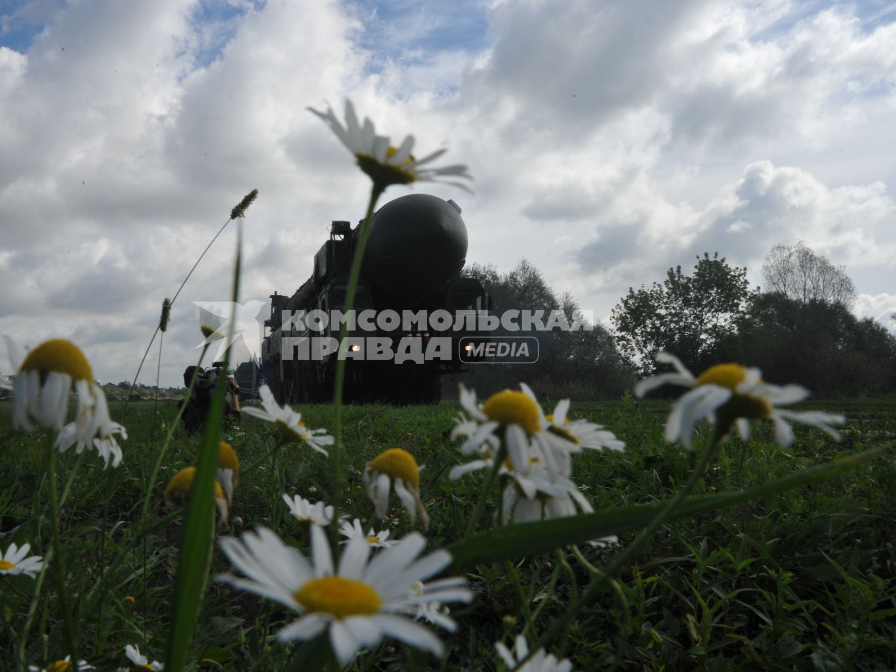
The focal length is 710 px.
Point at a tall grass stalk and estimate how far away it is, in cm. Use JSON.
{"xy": [200, 510], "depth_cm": 34.8}
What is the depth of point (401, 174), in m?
0.395
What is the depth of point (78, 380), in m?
0.385
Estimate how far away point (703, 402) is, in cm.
36.7
